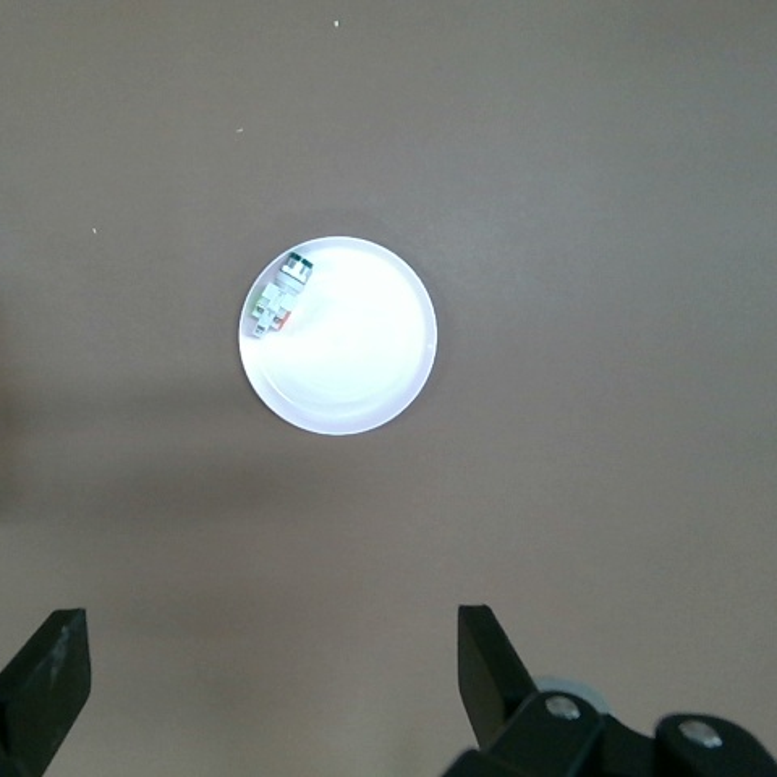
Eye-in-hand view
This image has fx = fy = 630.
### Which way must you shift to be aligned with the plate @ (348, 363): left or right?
Right.

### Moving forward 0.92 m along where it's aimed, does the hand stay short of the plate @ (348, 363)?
Nope.

